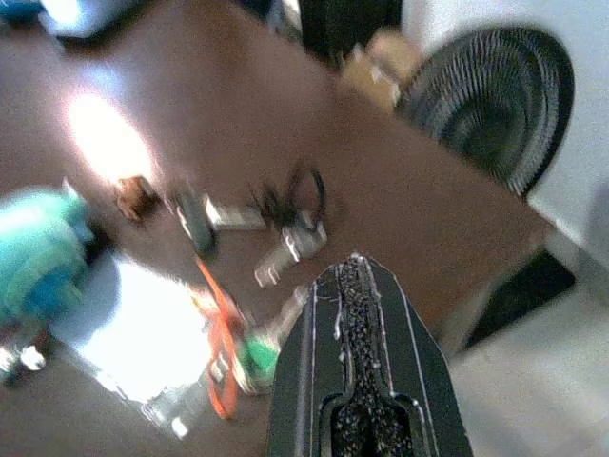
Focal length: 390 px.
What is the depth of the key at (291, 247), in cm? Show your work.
Physical size ≈ 4.7 cm
Endpoints: (256, 279), (320, 222)
Size in pixels = √((320 - 256)² + (279 - 222)²) = 86 px
Depth = focal length · physical size / size in pixels = 390 · 4.7 / 86 = 21.3 cm
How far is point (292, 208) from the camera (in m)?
0.221
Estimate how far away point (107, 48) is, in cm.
36.3
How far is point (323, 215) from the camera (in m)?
0.216
